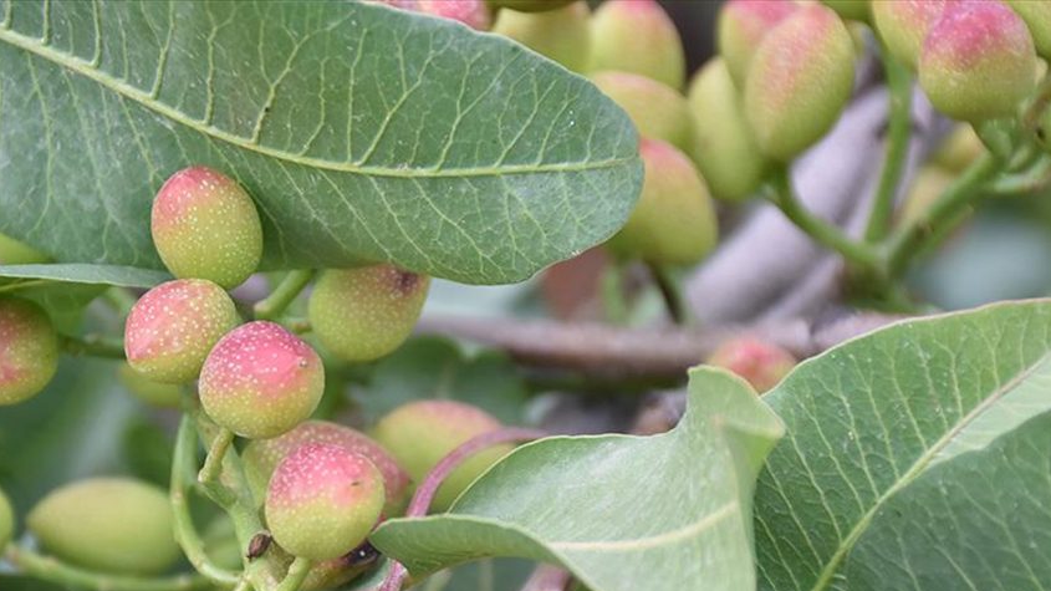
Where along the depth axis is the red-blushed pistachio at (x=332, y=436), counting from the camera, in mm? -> Roughly 281 mm
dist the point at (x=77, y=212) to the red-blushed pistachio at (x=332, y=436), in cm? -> Roughly 3.9 cm
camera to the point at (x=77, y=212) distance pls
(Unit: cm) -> Roughly 28.5 cm
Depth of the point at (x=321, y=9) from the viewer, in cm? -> Roughly 26.1 cm
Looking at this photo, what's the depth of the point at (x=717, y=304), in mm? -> Roughly 417 mm
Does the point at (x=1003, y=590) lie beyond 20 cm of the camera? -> Yep
